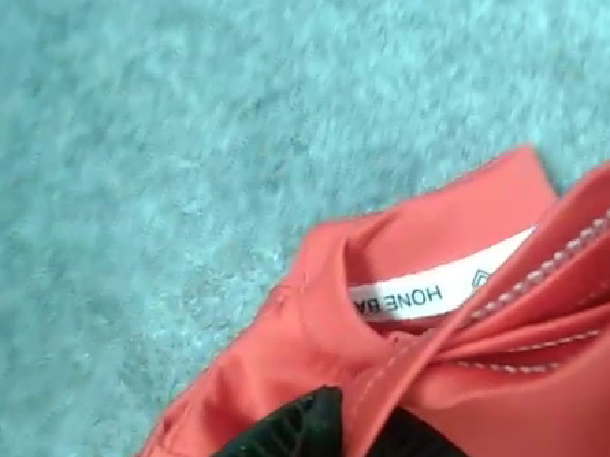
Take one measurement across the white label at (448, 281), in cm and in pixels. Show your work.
Actual span ≈ 1.0 cm
Endpoints: (443, 265), (457, 308)
Span in pixels = √((457 − 443)² + (308 − 265)²) = 45 px
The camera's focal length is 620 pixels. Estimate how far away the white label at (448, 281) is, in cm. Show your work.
Depth = focal length × actual span ÷ span in pixels = 620 × 1.0 ÷ 45 = 13.8 cm
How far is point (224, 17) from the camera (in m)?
0.134
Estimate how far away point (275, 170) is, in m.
0.143
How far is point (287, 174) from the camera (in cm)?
14.3
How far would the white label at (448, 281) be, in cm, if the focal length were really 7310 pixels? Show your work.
Depth = focal length × actual span ÷ span in pixels = 7310 × 1.0 ÷ 45 = 162.4 cm
